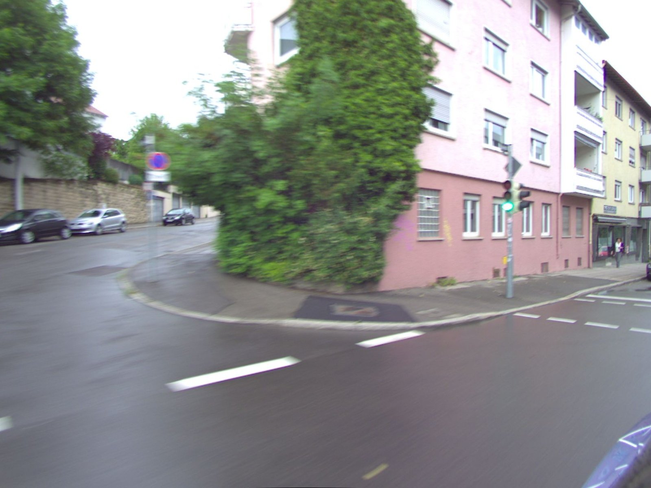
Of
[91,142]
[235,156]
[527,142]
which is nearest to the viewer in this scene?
[235,156]

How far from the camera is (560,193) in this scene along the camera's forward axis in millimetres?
19915

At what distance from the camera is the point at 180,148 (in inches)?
368

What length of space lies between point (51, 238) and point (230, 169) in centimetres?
1400

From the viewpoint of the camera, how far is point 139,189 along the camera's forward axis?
3633cm

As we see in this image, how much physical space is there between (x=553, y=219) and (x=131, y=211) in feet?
104

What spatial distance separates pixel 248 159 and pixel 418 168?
4.47 metres

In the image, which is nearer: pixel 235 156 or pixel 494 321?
pixel 235 156

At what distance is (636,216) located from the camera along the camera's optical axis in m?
30.8

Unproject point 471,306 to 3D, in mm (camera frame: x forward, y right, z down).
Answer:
(9211, 3254, 1352)

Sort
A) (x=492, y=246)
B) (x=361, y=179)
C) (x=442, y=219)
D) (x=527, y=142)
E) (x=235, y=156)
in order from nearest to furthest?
(x=361, y=179) < (x=235, y=156) < (x=442, y=219) < (x=492, y=246) < (x=527, y=142)

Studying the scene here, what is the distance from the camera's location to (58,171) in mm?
26681

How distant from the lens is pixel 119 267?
452 inches

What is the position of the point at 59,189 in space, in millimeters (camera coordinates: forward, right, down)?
(25379, -17216, -3375)

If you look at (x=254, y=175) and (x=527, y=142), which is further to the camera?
(x=527, y=142)

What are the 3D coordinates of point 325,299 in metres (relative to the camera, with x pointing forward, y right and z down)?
(8.69, -0.01, 1.16)

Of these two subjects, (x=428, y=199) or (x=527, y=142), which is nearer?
(x=428, y=199)

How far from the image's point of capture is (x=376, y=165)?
10133mm

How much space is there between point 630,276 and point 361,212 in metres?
14.8

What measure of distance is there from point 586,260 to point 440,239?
14.9 meters

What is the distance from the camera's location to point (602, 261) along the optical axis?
81.9ft

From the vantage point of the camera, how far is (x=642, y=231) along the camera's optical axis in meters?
32.8

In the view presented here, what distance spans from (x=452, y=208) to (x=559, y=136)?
10.1m
